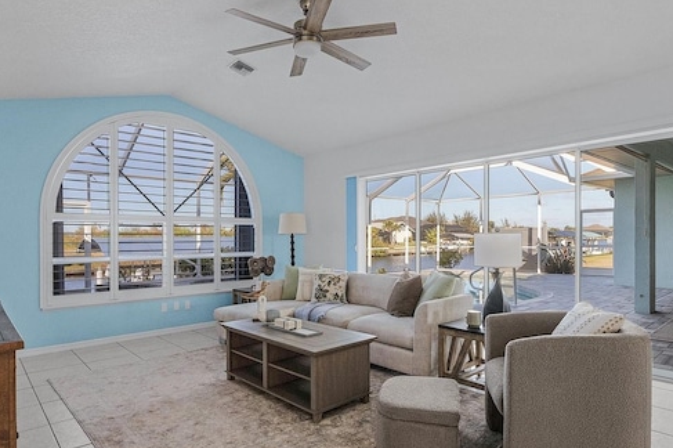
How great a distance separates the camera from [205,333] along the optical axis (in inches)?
214

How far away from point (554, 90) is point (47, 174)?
5.27m

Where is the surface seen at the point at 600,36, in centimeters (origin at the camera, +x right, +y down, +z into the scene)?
(194, -138, 325)

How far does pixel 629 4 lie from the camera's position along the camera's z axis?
289cm

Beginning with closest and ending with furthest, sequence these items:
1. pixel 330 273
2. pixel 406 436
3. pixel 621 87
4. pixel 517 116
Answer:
pixel 406 436 < pixel 621 87 < pixel 517 116 < pixel 330 273

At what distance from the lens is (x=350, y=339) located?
3.23m

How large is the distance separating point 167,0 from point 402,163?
11.0 ft

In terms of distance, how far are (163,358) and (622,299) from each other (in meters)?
4.54

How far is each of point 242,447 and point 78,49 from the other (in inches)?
131

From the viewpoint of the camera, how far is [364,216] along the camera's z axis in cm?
634

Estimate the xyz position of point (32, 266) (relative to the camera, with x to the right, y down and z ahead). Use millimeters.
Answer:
(-3268, 453, 4574)

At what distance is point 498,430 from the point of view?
9.02ft

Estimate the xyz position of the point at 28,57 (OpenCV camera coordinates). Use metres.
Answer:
(-2.51, -1.36, 3.48)

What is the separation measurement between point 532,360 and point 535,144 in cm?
289

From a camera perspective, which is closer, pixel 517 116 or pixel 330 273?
pixel 517 116

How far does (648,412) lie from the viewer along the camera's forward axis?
6.45ft

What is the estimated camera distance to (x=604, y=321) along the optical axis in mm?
2149

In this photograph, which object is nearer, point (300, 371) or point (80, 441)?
point (80, 441)

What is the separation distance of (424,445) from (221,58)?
385 centimetres

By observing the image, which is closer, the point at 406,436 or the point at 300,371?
the point at 406,436

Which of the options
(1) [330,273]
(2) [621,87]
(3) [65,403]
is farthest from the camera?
(1) [330,273]

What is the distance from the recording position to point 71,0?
277 cm

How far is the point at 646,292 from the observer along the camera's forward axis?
4.52 m
